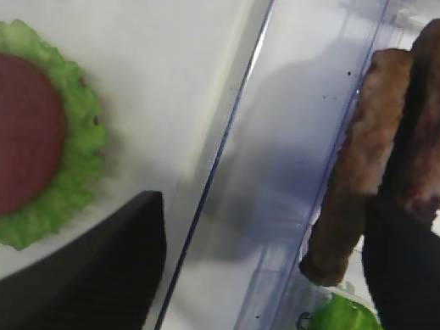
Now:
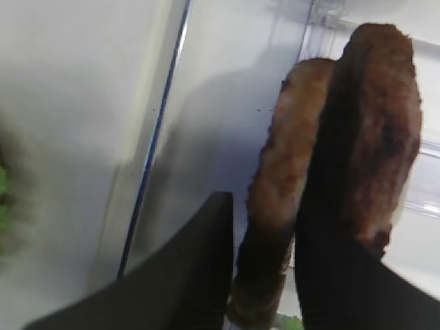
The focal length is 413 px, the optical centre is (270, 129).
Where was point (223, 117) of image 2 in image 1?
[291, 99]
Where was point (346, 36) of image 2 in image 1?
[413, 33]
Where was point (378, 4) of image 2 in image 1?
out of view
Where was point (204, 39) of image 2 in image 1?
[282, 28]
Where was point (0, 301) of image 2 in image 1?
hidden
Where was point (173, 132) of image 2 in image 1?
[245, 109]
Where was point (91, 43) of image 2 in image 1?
[182, 24]
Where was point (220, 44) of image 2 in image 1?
[295, 33]
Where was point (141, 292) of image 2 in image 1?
on the gripper
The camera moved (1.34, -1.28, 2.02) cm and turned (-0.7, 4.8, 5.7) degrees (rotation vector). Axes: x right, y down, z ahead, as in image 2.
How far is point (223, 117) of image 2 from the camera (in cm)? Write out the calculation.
Match in image 1: (291, 99)
Lens distortion: small
Corrected for the turn = (291, 99) rotated by (0.7, -4.8, -5.7) degrees = (253, 94)
Parallax in x = 253 − 223 = 30 px
Pixels from centre = 253 − 270 = -17 px
Depth = (focal length × move right − pixels from centre × move ahead) / parallax = (413 × 1.34 − (-17) × 2.02) / 30 = (553.42 − (-34.34)) / 30 = 587.76 / 30 = 19.6 cm
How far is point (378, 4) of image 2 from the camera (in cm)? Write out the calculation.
Match in image 1: out of view, so can't triangulate
Estimated depth ≈ 19.4 cm
